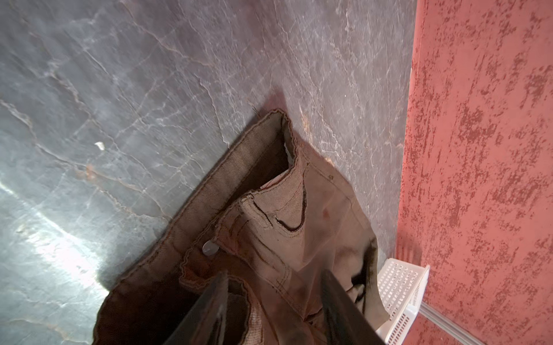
- In the photo, does the stitched waistband @ (x=239, y=161) need to be moved right or left to come in line with the stationary gripper?
= right
- Going sideways, which direction moves the gripper toward the silver button @ (x=209, y=248): right or left?
= left
- Toward the silver button @ (x=209, y=248) in the image: is the stitched waistband @ (x=239, y=161) moved up or down?
= down
